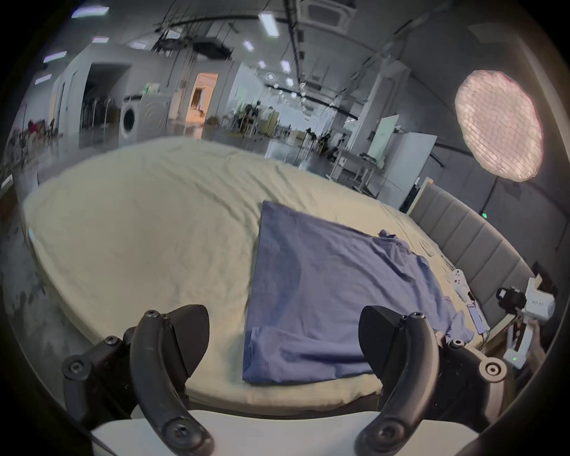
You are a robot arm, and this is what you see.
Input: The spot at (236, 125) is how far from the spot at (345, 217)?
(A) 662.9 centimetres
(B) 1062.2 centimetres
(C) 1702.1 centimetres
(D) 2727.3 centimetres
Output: A
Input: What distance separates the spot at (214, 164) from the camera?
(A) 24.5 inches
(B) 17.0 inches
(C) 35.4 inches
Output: A
